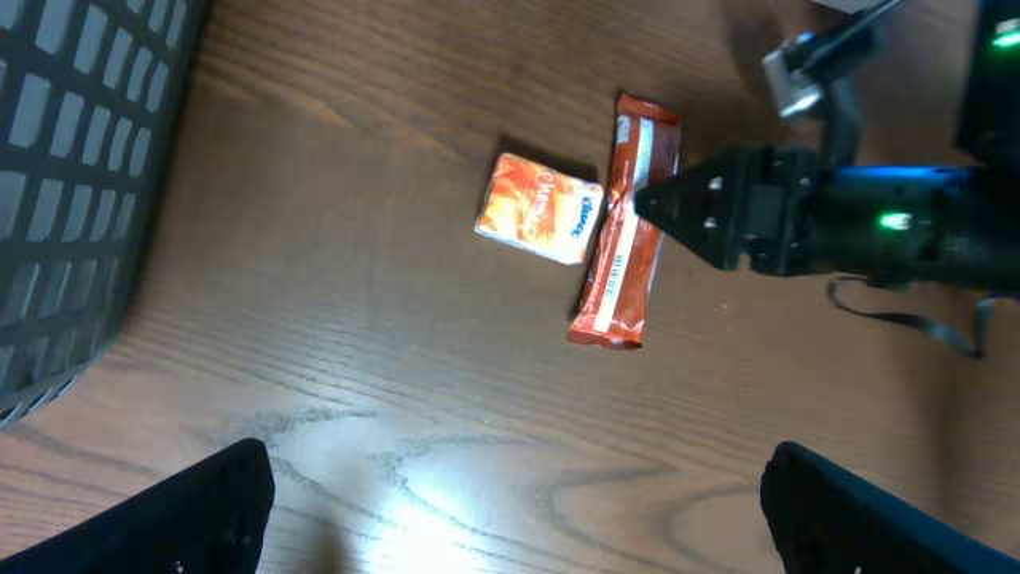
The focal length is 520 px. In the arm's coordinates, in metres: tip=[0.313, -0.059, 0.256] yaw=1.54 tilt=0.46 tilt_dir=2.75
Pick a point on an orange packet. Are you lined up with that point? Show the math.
Orange packet: pixel (608, 326)
Spot straight below the gripper: (444, 325)
Gap right in the image ≈ 0.107 m
Gap up in the image ≈ 0.001 m
Image right, in the arm's axes = (cos(yaw), sin(yaw)) = (cos(1.54), sin(1.54)) = (0.031, 1.000)
Image up, in the arm's axes = (-sin(yaw), cos(yaw)) = (-1.000, 0.031)
Move = gap right × image right + gap up × image up = 0.107 × (0.031, 1.000) + 0.001 × (-1.000, 0.031) = (0.002, 0.107) m
Goal = tip + move = (0.313, -0.059) + (0.002, 0.107) = (0.315, 0.048) m
Length of the move = √(0.002² + 0.107²) = 0.107 m
Lined up (within 0.02 m)? 0.107 ≥ 0.02, so no
